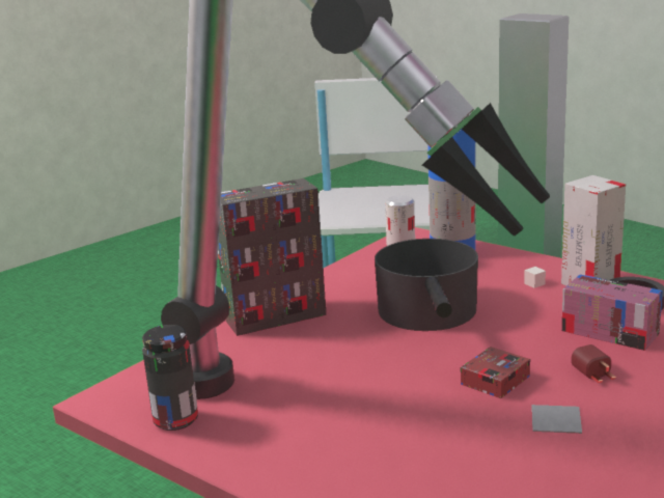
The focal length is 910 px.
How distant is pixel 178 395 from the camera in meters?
1.199

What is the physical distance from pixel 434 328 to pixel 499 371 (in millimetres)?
208

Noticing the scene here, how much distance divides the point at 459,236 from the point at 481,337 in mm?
327

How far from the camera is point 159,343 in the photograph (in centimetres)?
117.2

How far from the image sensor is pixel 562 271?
5.164 feet

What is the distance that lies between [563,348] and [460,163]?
52.1 centimetres

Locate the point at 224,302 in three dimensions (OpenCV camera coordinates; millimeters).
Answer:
(-151, 75, 1294)

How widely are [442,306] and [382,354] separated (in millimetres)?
176

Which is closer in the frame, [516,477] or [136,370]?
[516,477]

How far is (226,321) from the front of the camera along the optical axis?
151.9 centimetres

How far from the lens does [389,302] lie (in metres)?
1.461

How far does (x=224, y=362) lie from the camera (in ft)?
4.320

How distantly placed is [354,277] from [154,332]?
0.544 metres

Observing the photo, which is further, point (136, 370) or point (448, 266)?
point (448, 266)

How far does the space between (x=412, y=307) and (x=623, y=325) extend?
32.1cm

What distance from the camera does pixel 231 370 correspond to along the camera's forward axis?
1.312 metres

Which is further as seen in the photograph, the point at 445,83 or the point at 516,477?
the point at 516,477

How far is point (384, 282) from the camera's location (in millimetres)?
1457

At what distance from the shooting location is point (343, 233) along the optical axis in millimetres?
2905

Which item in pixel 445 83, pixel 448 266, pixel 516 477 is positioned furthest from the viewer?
pixel 448 266

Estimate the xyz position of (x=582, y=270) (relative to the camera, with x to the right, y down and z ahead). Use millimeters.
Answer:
(425, 36, 1533)

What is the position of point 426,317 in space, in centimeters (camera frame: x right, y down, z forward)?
(15.0, 10.9, 143.8)

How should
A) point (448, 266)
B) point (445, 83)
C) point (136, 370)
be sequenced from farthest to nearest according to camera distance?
point (448, 266)
point (136, 370)
point (445, 83)
